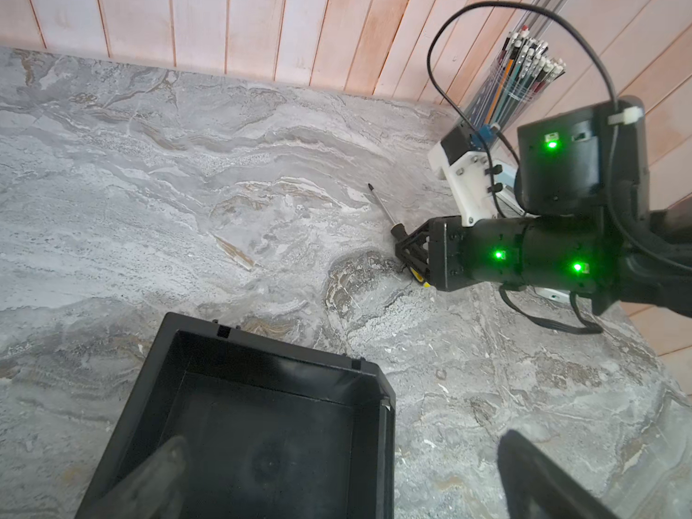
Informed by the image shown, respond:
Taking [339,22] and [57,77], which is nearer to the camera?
[57,77]

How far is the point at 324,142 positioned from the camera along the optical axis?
18.19 inches

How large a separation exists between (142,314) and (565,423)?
1.481 ft

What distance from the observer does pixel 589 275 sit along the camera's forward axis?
0.716ft

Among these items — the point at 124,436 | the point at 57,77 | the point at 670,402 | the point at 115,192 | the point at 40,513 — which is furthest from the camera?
the point at 670,402

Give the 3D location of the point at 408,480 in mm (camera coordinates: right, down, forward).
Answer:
(53, 177, 260)

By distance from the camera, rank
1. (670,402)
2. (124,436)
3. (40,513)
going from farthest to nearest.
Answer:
(670,402), (40,513), (124,436)

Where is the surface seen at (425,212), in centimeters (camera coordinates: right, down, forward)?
(11.6, -6.3, 46.4)

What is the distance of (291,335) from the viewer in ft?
0.952

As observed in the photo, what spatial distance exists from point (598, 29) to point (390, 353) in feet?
2.159

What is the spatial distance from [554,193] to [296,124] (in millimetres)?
353

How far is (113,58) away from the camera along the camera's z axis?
0.428 meters

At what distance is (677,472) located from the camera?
38.0cm

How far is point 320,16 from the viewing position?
490 millimetres

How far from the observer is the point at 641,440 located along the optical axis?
0.384 m

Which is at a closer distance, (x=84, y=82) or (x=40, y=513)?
(x=40, y=513)

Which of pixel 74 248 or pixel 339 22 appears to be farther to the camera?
pixel 339 22

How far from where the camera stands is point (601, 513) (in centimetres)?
6.2

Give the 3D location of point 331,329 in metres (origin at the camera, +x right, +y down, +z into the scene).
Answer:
(-0.015, 0.066, 0.309)

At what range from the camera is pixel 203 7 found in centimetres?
42.6

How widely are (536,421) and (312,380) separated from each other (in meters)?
0.273

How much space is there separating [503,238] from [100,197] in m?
0.369

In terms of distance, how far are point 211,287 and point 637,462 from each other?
1.700 feet
